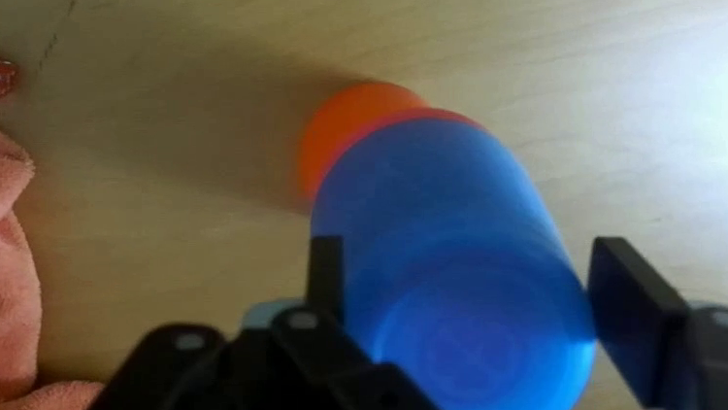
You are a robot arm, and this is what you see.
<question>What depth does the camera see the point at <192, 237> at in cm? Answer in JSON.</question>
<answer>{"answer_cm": 36}</answer>
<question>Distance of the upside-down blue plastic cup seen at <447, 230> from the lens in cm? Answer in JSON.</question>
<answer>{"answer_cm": 16}</answer>
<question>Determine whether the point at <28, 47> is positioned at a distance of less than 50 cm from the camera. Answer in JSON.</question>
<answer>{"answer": true}</answer>
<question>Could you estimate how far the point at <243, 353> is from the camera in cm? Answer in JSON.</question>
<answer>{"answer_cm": 12}</answer>
